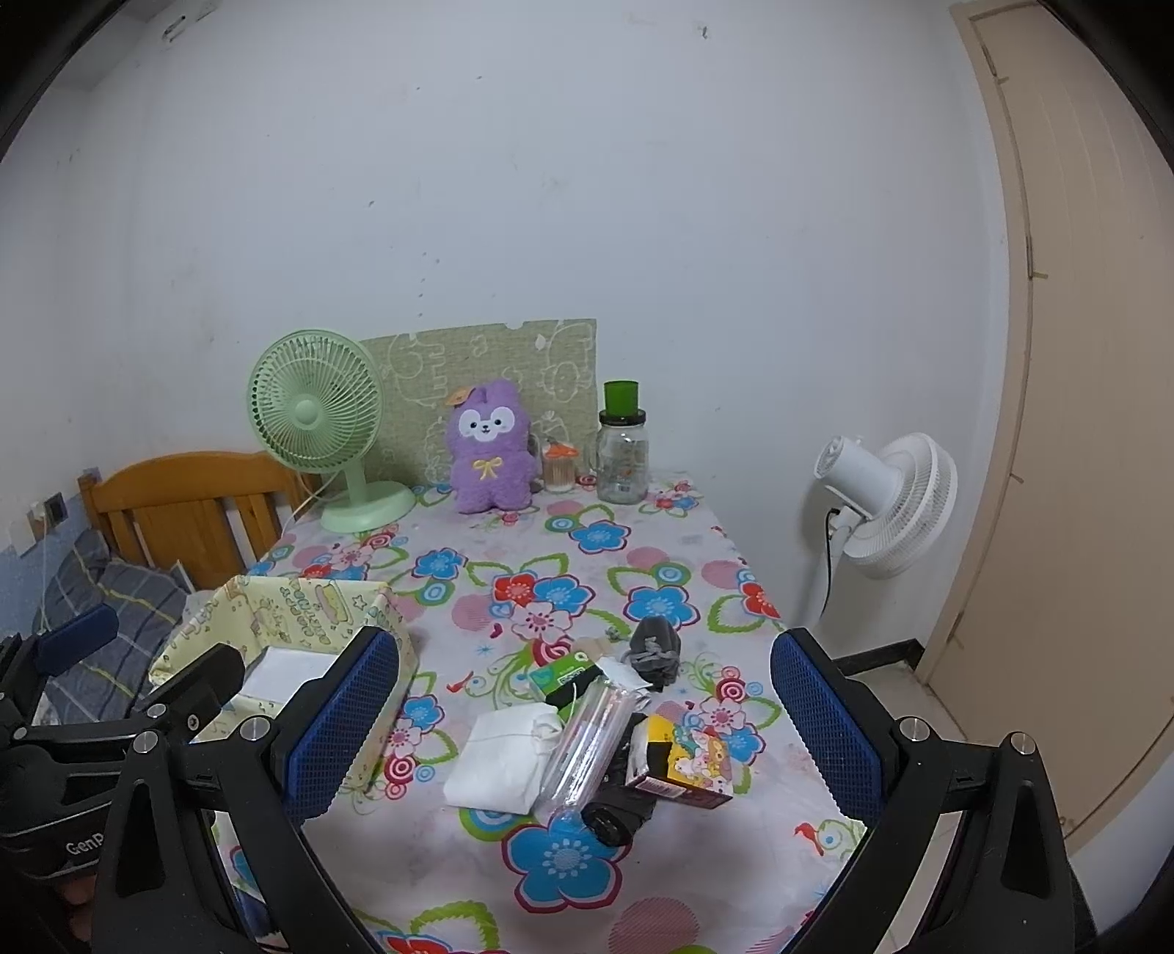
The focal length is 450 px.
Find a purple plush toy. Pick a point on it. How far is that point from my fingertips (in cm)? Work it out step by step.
Where the fingertips would meet: pixel (587, 627), depth ~ 12.9 cm
Purple plush toy: pixel (490, 450), depth ~ 69.4 cm
Ahead = object depth - fingertip depth = 69.4 - 12.9 = 56.5 cm
Right of the fingertips ~ -14.6 cm
Down from the fingertips ~ -11.9 cm
Total distance = sqrt(ahead**2 + right**2 + down**2) = sqrt(56.5**2 + (-14.6)**2 + (-11.9)**2) = 59.6 cm
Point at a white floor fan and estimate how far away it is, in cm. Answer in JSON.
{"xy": [892, 500], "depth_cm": 67.5}
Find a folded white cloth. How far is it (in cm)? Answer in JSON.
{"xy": [507, 756], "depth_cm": 27.3}
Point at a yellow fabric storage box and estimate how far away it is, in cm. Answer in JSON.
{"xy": [309, 599], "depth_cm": 36.4}
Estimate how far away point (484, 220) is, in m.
0.647
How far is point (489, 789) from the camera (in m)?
0.254
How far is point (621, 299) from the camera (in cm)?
72.1
